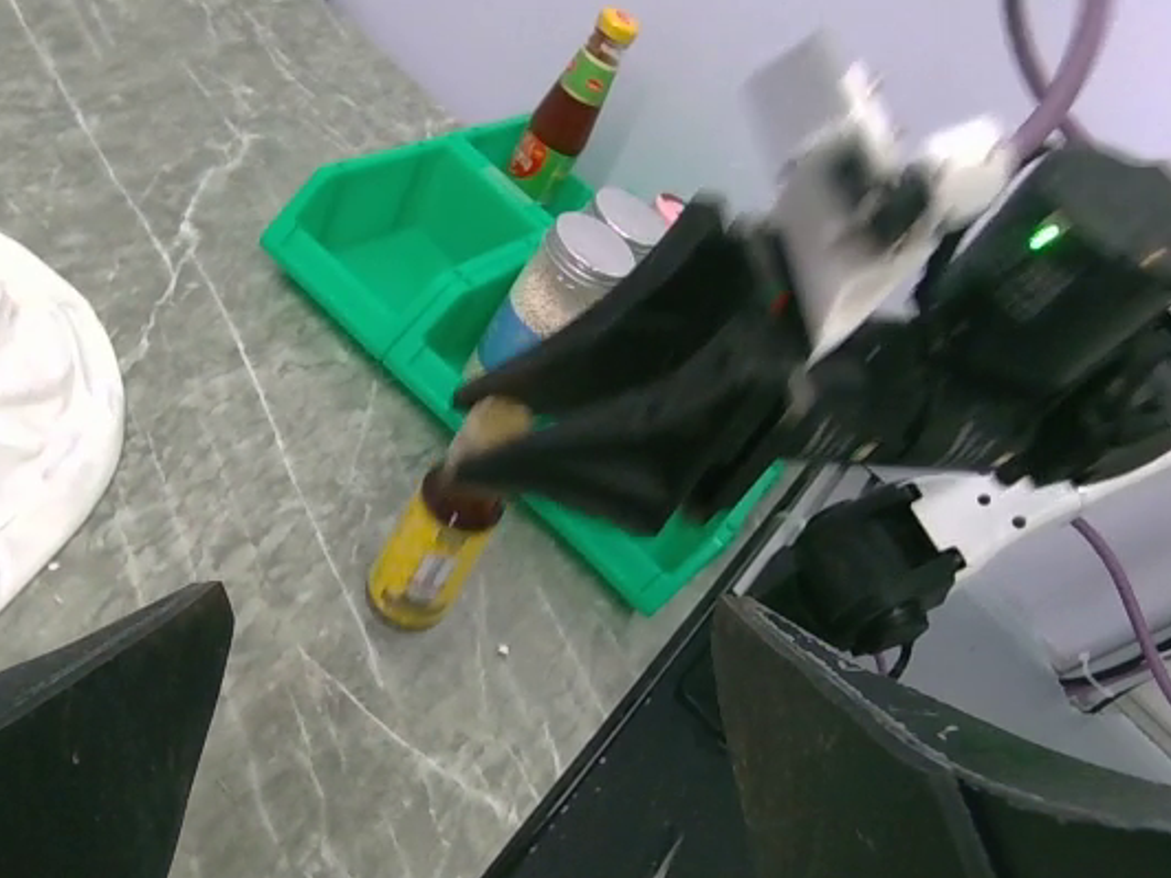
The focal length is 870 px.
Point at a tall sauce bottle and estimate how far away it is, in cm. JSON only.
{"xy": [562, 122], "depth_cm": 70.7}
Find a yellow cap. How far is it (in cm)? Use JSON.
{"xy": [617, 23], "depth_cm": 66.0}
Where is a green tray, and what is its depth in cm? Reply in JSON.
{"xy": [406, 238], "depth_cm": 69.7}
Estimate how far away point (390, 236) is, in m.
0.689
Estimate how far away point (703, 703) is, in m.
0.552
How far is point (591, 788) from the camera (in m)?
0.480
